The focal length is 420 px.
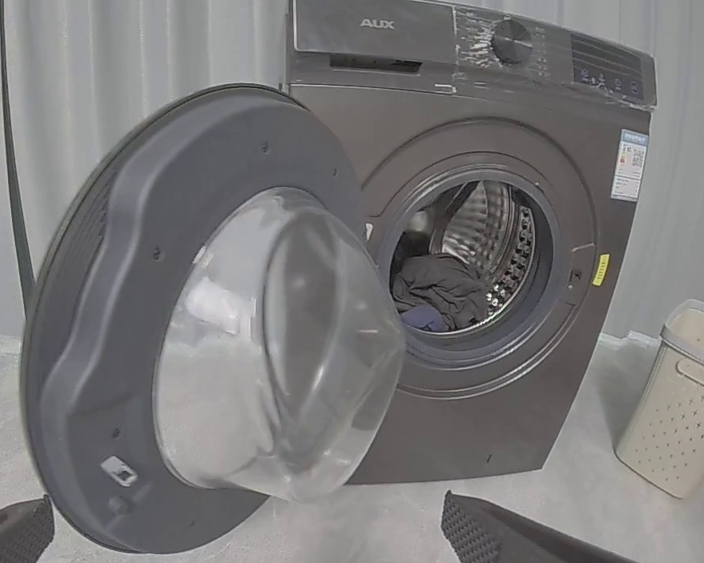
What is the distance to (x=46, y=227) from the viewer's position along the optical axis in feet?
3.02

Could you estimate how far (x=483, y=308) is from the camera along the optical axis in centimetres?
79.1

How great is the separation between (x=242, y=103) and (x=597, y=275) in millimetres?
661

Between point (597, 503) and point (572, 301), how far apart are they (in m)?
0.47

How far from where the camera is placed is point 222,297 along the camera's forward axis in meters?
0.27

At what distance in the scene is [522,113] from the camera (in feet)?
1.86

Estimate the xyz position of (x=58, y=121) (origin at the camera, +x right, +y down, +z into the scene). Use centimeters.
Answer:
(-73.6, -43.5, 86.4)

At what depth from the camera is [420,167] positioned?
579 mm

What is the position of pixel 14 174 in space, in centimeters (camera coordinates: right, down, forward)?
(-87.0, -29.9, 84.6)

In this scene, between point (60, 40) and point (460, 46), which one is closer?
point (460, 46)

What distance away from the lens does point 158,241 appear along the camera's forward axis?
0.747 feet

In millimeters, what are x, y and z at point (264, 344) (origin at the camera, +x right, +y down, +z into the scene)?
(-56, 41, 266)

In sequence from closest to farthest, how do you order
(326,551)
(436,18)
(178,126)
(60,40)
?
(178,126)
(436,18)
(326,551)
(60,40)

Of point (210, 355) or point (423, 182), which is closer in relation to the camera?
point (210, 355)

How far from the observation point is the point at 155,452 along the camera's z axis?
0.862 ft

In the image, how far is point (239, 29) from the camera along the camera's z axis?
900mm

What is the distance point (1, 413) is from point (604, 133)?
1370mm

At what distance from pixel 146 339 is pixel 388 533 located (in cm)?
65.9

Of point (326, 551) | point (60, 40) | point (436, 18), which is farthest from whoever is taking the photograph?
point (60, 40)

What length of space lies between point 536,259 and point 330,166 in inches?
18.31

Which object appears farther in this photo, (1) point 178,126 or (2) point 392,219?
(2) point 392,219

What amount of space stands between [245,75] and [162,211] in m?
0.87

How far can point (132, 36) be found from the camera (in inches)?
33.72
